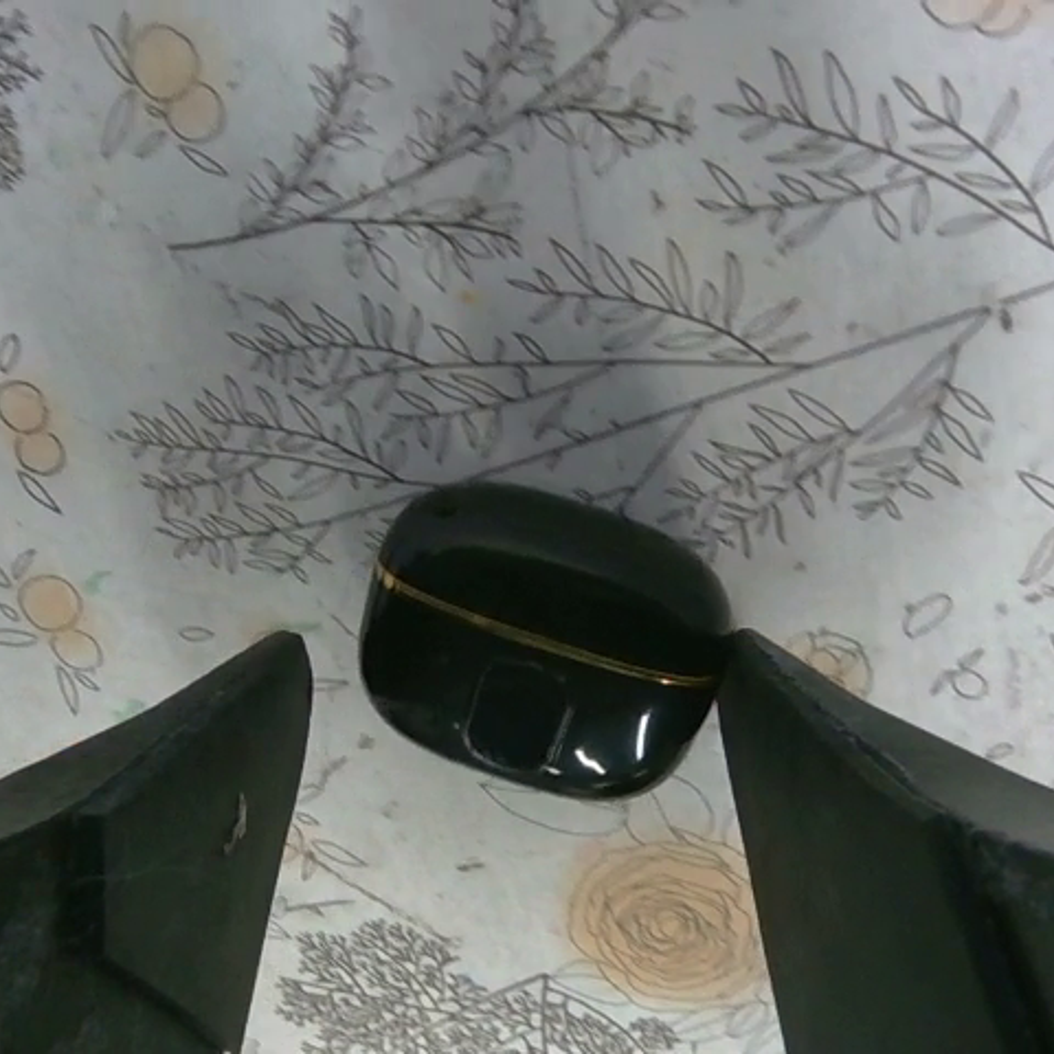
> gripper aperture needed for the small black pebble-shaped charging case? No need to be exact. Reply in plain English.
About 5 centimetres.
> Guess how far the small black pebble-shaped charging case is from the lens. No need to be exact. Reply in plain English.
Estimated at 13 centimetres.
